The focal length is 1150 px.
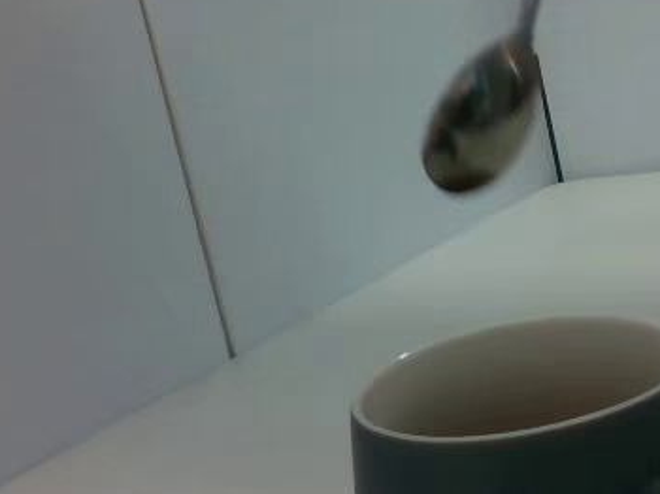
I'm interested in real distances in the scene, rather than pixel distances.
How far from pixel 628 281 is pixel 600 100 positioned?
29.9 centimetres

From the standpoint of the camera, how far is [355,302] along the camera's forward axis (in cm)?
71.5

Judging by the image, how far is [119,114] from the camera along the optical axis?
59.3 centimetres

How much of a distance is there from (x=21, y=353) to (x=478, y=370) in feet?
1.10

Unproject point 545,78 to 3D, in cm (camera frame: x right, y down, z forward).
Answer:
(17.0, -13.3, 90.8)

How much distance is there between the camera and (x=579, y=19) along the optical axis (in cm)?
87.4

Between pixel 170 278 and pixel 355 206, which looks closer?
pixel 170 278

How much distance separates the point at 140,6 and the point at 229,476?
0.852ft

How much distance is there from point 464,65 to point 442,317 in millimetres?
264

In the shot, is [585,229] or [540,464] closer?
[540,464]

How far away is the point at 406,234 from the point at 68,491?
0.33 m

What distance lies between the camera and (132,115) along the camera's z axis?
23.60 inches

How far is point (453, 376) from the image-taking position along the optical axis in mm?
262

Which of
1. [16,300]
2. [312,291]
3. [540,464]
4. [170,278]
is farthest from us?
[312,291]

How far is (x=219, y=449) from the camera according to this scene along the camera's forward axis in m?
0.52

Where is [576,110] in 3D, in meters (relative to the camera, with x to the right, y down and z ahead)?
(0.192, -0.107, 0.901)

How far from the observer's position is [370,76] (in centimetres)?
75.2

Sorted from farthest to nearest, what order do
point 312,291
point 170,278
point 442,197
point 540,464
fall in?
point 442,197, point 312,291, point 170,278, point 540,464

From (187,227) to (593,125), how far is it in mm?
398

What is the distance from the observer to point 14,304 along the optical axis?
544 millimetres

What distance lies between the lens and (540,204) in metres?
0.87

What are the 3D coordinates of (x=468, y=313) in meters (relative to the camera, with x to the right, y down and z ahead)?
(0.076, 0.037, 0.635)

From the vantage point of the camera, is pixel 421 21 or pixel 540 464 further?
pixel 421 21
